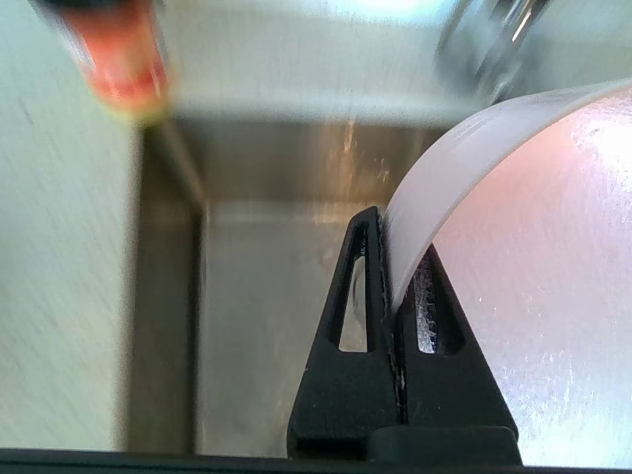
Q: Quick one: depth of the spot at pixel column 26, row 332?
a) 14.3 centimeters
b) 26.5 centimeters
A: b) 26.5 centimeters
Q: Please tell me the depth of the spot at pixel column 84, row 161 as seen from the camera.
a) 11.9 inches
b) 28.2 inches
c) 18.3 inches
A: a) 11.9 inches
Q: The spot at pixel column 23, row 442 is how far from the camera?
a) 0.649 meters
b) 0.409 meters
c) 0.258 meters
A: c) 0.258 meters
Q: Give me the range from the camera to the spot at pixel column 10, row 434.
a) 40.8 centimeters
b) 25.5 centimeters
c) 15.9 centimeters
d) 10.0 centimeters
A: b) 25.5 centimeters
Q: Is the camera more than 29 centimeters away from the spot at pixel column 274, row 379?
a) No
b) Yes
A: b) Yes
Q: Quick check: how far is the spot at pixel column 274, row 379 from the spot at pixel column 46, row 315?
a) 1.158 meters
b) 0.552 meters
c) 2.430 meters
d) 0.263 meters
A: d) 0.263 meters
